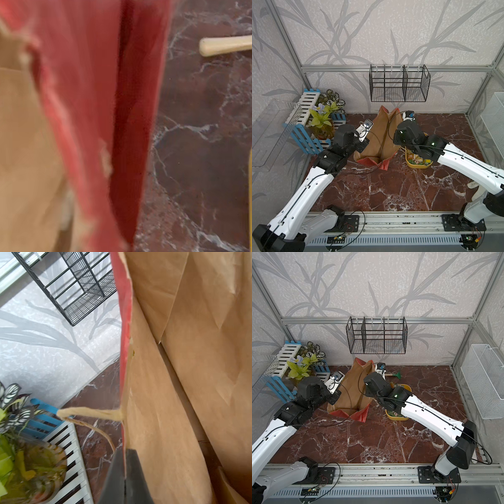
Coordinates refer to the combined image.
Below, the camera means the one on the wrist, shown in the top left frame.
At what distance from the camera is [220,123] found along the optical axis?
0.435 meters

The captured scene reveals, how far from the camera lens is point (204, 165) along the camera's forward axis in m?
0.417

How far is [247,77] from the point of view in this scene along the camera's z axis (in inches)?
17.84

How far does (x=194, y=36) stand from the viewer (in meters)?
0.496

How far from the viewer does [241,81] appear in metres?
0.452

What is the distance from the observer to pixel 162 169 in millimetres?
426

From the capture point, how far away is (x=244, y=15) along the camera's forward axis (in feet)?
1.615
